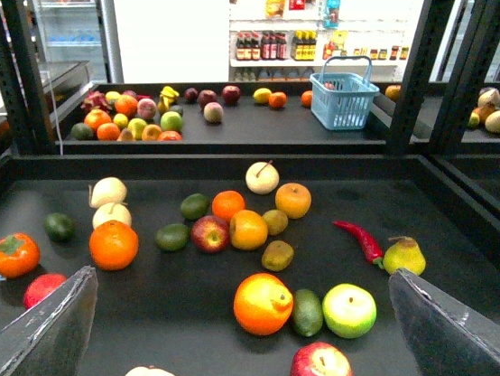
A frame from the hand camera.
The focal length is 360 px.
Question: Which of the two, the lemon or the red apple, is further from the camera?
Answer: the lemon

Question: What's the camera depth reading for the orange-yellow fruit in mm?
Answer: 553mm

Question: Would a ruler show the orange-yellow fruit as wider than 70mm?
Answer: yes

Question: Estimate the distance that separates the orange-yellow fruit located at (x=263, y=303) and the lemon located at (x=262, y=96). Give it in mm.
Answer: 1313mm

